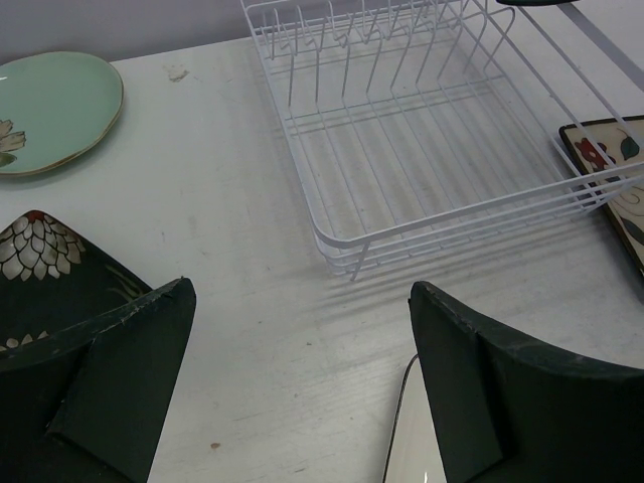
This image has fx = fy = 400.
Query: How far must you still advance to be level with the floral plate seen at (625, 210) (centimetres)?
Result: That'd be 19.0 centimetres.
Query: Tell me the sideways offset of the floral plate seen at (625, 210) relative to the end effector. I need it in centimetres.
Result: 30.9 centimetres right, more or less.
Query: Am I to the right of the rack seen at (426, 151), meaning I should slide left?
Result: nope
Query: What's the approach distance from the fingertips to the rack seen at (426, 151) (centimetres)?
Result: 27.8 centimetres more.
